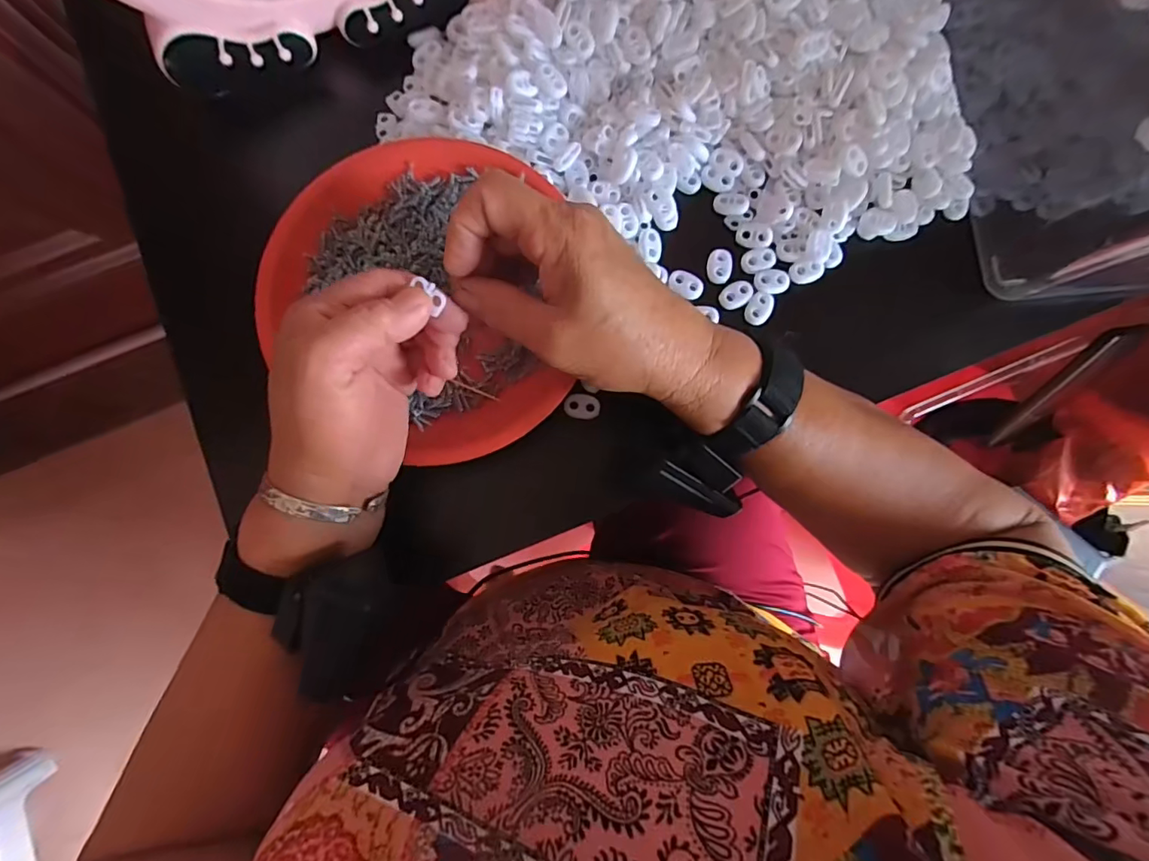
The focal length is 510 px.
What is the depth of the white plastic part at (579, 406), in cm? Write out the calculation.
Edge pixels: (563, 406), (600, 406)
True size ≈ 2.3 cm
Apparent size = 600 - 563 = 37 px
Depth = focal length · true size / apparent size = 510 · 2.3 / 37 = 31.7 cm
